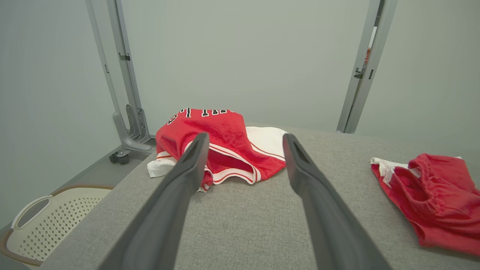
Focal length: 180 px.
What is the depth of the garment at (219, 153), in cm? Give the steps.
Real size ≈ 13.7 cm
Edge pixels: (210, 185), (231, 111)
Apparent size = √((231 - 210)² + (185 - 111)²) = 77 px
Depth = focal length × real size / apparent size = 180 × 13.7 / 77 = 32.0 cm
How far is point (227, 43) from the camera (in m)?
0.731
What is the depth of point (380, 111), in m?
0.707
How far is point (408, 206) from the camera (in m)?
0.232
